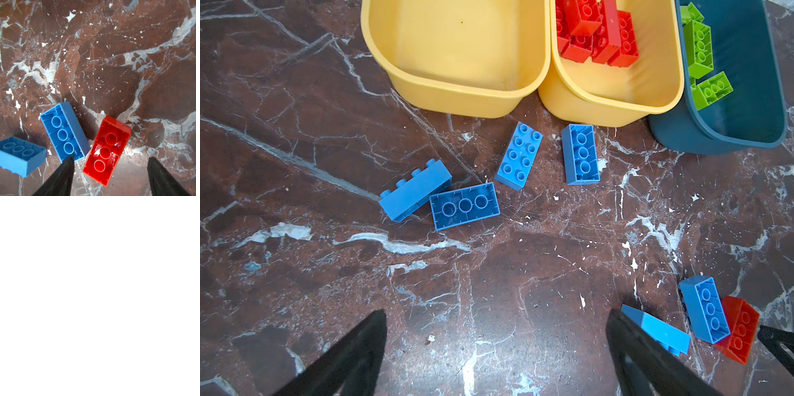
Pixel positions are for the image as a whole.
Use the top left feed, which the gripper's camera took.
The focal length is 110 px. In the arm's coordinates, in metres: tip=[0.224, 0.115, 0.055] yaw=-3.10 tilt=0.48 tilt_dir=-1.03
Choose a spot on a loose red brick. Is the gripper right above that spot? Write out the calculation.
Loose red brick: at (107, 149)
Spot straight below the gripper: (113, 148)
Error right in the image ≈ -0.007 m
Error up in the image ≈ -0.003 m
Image right, in the arm's axes = (cos(yaw), sin(yaw)) = (cos(-3.10), sin(-3.10)) = (-0.999, -0.042)
Image up, in the arm's axes = (-sin(yaw), cos(yaw)) = (0.042, -0.999)
Move = error right · image right + error up · image up = -0.007 · (-0.999, -0.042) + (-0.003) · (0.042, -0.999) = (0.007, 0.003) m
New position = tip + move = (0.224, 0.115) + (0.007, 0.003) = (0.231, 0.118) m
Distance to move = √(0.007² + 0.003²) = 0.008 m
Lined up (within 0.02 m)? 0.008 < 0.02, so yes
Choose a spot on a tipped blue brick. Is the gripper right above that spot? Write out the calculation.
Tipped blue brick: at (16, 156)
Spot straight below the gripper: (113, 148)
Error right in the image ≈ -0.121 m
Error up in the image ≈ -0.018 m
Image right, in the arm's axes = (cos(yaw), sin(yaw)) = (cos(-3.10), sin(-3.10)) = (-0.999, -0.042)
Image up, in the arm's axes = (-sin(yaw), cos(yaw)) = (0.042, -0.999)
Move = error right · image right + error up · image up = -0.121 · (-0.999, -0.042) + (-0.018) · (0.042, -0.999) = (0.120, 0.023) m
New position = tip + move = (0.224, 0.115) + (0.120, 0.023) = (0.344, 0.138) m
Distance to move = √(0.120² + 0.023²) = 0.122 m
Lined up (within 0.02 m)? 0.122 ≥ 0.02, so no
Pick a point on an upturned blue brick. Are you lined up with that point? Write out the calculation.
Upturned blue brick: at (65, 134)
Spot straight below the gripper: (113, 148)
Error right in the image ≈ -0.060 m
Error up in the image ≈ 0.008 m
Image right, in the arm's axes = (cos(yaw), sin(yaw)) = (cos(-3.10), sin(-3.10)) = (-0.999, -0.042)
Image up, in the arm's axes = (-sin(yaw), cos(yaw)) = (0.042, -0.999)
Move = error right · image right + error up · image up = -0.060 · (-0.999, -0.042) + 0.008 · (0.042, -0.999) = (0.060, -0.005) m
New position = tip + move = (0.224, 0.115) + (0.060, -0.005) = (0.284, 0.110) m
Distance to move = √(0.060² + (-0.005)²) = 0.060 m
Lined up (within 0.02 m)? 0.060 ≥ 0.02, so no
